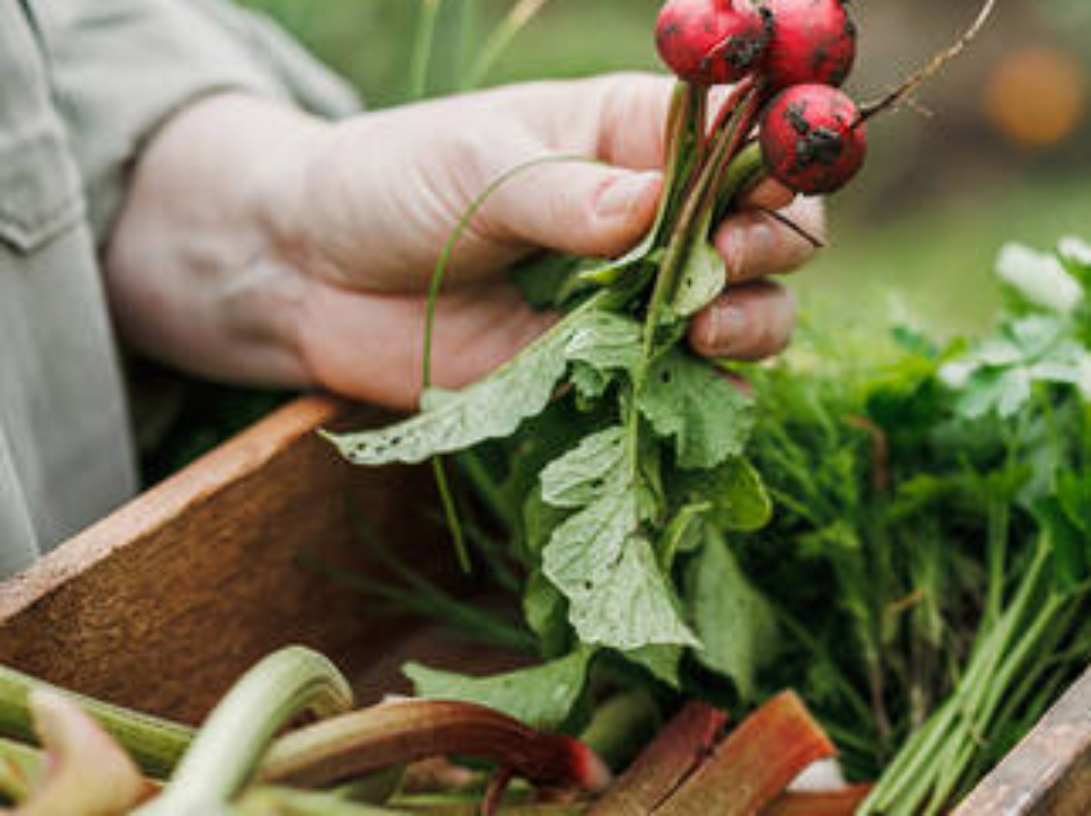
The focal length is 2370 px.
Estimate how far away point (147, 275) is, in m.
0.762
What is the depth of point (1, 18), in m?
0.685
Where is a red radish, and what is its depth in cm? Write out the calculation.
Position in the image: (709, 35)
Edge pixels: (655, 28), (767, 38)
Apparent size = sqrt((767 - 655)^2 + (38 - 28)^2) = 112 px
Physical size ≈ 2.7 cm
Distance from the camera = focal length * physical size / apparent size = 2370 * 2.7 / 112 = 57.1 cm
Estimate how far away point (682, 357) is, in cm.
61.8
